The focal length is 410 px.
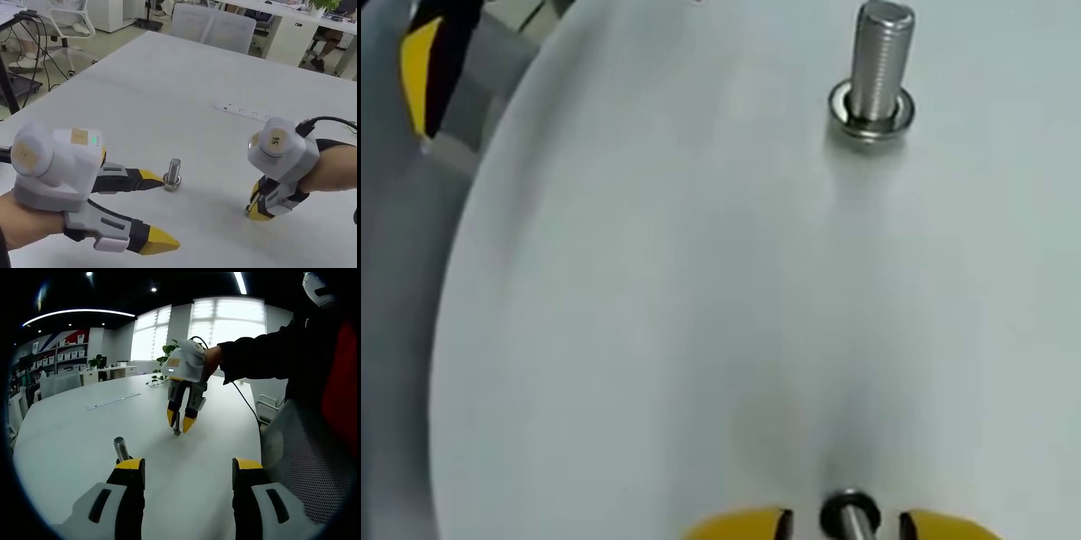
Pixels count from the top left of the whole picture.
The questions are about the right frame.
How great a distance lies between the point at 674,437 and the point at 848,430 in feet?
0.210

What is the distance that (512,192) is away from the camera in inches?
8.22

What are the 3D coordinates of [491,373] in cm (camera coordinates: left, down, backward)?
(11.6, 4.3, -17.3)

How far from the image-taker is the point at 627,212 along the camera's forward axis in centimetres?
18.0

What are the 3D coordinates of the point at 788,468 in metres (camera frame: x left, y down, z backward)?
(-0.021, 0.069, -0.127)

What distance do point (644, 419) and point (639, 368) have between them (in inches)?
0.75

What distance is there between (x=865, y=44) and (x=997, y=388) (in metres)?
0.134

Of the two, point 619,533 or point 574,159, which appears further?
point 574,159

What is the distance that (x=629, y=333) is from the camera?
15.9 cm

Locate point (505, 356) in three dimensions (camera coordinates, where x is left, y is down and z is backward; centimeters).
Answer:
(10.7, 3.5, -17.4)

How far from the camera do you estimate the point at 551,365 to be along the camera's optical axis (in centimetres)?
16.5

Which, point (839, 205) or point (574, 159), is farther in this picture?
point (574, 159)

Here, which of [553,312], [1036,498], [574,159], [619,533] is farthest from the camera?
[574,159]

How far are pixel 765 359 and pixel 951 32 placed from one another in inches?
8.41

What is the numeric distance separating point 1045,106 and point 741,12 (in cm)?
18.5

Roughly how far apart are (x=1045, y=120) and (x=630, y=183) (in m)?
0.209

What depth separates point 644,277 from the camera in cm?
16.6

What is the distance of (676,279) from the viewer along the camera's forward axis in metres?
0.162

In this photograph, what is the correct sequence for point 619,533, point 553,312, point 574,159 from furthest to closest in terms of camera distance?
1. point 574,159
2. point 553,312
3. point 619,533

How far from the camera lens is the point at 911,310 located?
5.32 inches

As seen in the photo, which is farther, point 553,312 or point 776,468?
point 553,312

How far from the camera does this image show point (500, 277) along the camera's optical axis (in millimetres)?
190

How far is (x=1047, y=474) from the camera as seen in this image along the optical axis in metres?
0.100
